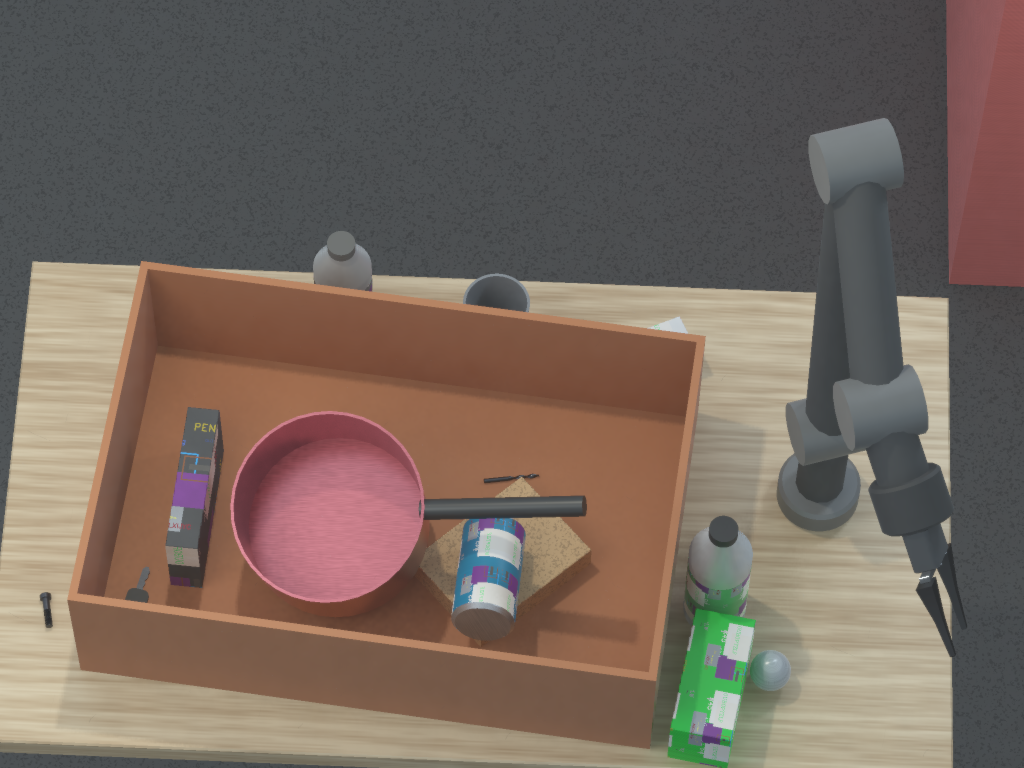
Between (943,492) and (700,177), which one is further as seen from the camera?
(700,177)

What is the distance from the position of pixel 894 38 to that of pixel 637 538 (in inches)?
58.70

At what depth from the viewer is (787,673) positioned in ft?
14.46

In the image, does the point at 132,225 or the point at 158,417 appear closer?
the point at 158,417

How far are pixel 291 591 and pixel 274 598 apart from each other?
0.03m

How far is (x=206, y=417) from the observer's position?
4.47 m

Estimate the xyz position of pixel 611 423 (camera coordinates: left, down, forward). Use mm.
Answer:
(-107, 43, 4579)

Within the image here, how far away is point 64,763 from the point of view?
528.1 centimetres

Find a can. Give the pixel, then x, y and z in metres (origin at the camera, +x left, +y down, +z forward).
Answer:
[488, 578], at (0.024, 0.200, 4.364)

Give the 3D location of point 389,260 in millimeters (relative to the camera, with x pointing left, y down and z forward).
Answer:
(162, -164, 5630)

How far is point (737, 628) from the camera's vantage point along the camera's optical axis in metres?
4.39

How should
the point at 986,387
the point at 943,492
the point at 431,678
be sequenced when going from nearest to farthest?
the point at 943,492, the point at 431,678, the point at 986,387

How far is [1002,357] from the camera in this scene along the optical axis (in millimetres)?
5568

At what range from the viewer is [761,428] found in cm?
458.1

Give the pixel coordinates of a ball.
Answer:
(770, 670)

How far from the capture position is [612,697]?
14.113 feet

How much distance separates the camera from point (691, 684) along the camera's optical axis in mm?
4355

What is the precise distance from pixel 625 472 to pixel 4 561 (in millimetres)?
668

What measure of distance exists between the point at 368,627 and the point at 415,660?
0.583 feet
